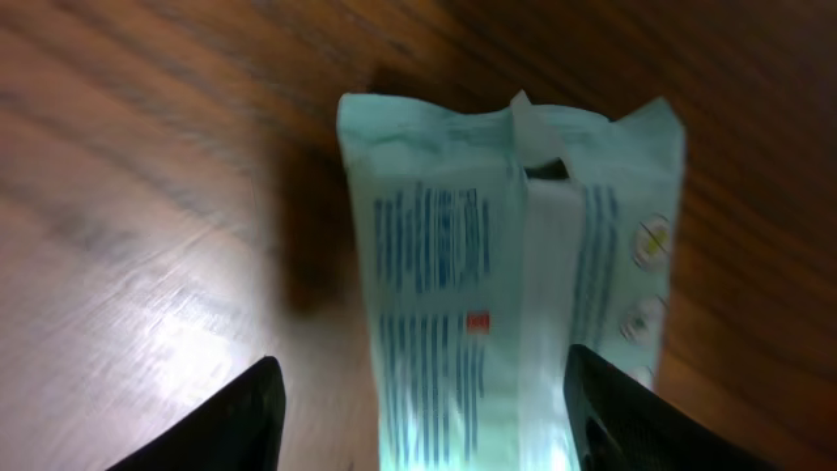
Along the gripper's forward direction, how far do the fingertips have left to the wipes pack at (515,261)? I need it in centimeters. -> 1.9 centimeters
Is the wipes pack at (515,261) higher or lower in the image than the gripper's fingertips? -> higher
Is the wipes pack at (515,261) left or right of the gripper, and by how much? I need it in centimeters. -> 2.4 centimeters right
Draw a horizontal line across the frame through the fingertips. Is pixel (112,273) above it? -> yes
